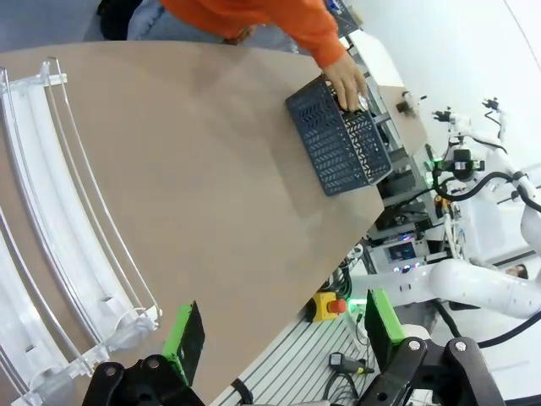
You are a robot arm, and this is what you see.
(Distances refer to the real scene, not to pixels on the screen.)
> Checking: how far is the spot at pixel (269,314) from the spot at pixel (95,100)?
0.46 meters
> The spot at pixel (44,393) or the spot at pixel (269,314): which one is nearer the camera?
the spot at pixel (44,393)
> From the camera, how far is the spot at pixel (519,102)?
2.71 meters
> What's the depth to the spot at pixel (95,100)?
0.38 meters
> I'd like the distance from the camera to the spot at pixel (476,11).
2.51 meters
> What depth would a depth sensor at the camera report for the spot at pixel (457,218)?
2.51 meters
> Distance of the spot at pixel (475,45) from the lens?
2.74 meters
